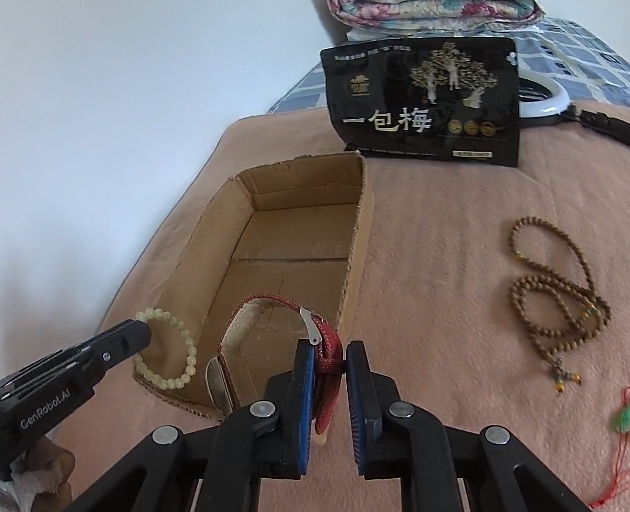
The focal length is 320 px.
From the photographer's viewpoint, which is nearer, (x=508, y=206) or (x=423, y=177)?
(x=508, y=206)

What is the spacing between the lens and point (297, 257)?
317 mm

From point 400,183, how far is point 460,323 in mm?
186

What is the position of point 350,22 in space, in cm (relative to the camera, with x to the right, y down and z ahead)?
(11.2, -79.8, 85.5)

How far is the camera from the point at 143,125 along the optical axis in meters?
0.436

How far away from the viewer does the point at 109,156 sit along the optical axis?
39.4 centimetres

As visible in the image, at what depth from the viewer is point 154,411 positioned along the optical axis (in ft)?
0.873

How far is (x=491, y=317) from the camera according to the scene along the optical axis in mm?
214

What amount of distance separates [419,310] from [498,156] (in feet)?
0.691

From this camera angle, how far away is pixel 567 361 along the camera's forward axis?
166 millimetres

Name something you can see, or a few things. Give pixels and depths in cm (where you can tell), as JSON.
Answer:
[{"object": "wristwatch", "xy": [327, 349], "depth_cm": 11.7}, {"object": "black bag", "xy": [424, 104], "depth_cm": 31.6}, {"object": "brown bead necklace", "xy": [558, 298]}]

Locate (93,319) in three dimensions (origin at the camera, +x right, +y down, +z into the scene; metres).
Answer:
(-0.342, 0.094, 0.392)

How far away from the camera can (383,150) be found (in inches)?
15.04

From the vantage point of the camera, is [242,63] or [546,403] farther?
[242,63]

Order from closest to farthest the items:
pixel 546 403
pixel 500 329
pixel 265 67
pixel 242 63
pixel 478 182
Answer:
1. pixel 546 403
2. pixel 500 329
3. pixel 478 182
4. pixel 242 63
5. pixel 265 67

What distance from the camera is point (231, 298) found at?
31.7cm

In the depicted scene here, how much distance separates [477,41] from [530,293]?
254mm

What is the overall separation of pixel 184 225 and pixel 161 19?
0.399 metres
